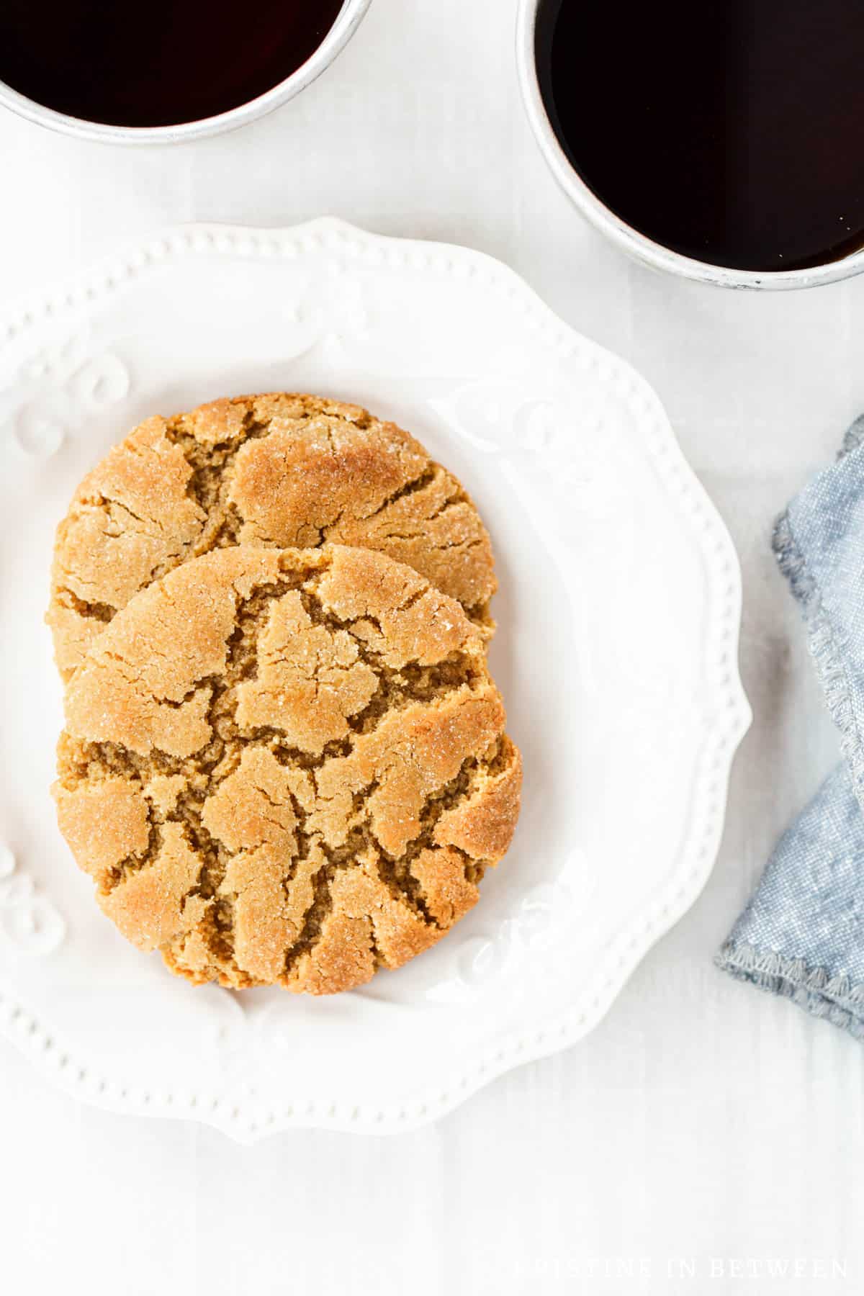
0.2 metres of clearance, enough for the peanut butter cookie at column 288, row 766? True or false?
True.
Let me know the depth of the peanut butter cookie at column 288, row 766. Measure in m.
0.35
